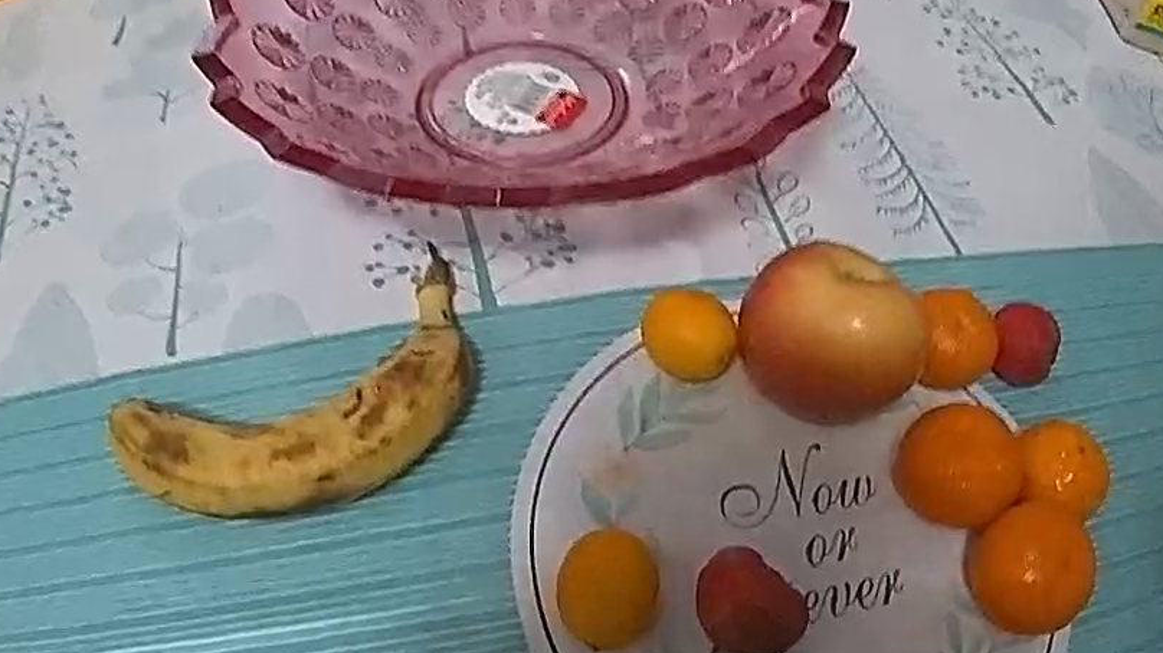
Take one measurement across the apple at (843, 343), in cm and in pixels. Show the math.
Real span ≈ 6.5 cm
Edges: (750, 285), (914, 387)
Span in pixels = √((914 - 750)² + (387 - 285)²) = 193 px
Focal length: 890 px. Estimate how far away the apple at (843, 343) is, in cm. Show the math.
Depth = focal length · real span / span in pixels = 890 · 6.5 / 193 = 30.0 cm
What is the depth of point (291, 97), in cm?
32.9
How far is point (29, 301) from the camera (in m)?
0.318
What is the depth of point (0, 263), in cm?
32.6
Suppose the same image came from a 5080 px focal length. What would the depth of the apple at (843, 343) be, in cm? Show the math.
Depth = focal length · real span / span in pixels = 5080 · 6.5 / 193 = 171.1 cm
